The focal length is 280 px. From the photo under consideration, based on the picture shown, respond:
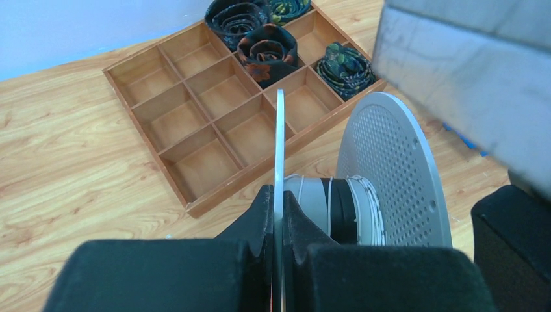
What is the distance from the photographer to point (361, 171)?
0.646 ft

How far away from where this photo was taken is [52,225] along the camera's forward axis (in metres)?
0.375

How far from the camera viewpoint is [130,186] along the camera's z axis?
397 millimetres

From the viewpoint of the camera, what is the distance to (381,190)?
164mm

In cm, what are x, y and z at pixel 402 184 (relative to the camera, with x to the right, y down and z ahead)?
(6.0, 1.3, 13.9)

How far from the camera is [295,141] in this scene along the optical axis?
37.9cm

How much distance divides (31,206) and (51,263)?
0.291ft

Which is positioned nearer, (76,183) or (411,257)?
(411,257)

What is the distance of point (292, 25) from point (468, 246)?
419 millimetres

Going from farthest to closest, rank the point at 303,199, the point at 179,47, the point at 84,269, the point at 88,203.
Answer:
the point at 179,47
the point at 88,203
the point at 303,199
the point at 84,269

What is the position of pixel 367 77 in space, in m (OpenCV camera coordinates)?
(0.128, -0.121, 0.414)

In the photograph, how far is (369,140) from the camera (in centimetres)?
18.5

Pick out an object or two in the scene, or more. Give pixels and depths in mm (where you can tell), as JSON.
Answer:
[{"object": "grey spool", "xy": [390, 163], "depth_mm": 153}, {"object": "compartment tray", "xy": [195, 110]}]

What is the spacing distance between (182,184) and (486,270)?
1.236ft

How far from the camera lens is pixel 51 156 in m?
0.411

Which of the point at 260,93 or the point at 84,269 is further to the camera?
the point at 260,93

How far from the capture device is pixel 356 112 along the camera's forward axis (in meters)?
0.209

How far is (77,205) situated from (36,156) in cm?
10.7
